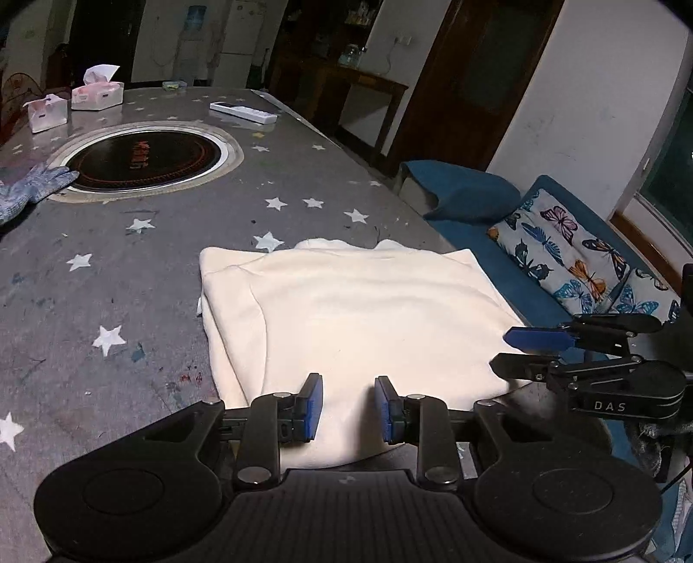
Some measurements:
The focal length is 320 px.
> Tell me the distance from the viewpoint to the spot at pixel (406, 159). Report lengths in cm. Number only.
232.5
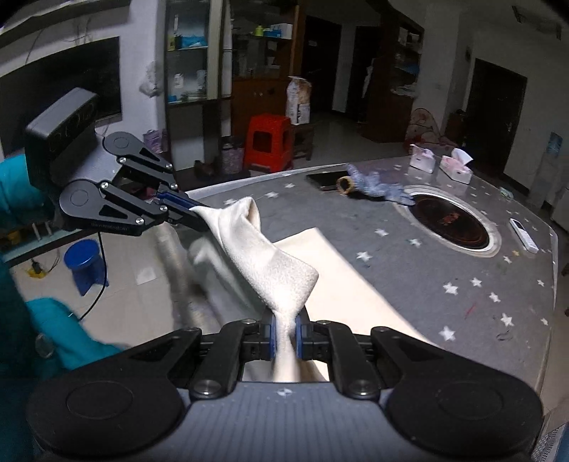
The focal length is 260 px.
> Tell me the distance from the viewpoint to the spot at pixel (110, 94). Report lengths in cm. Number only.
136.7
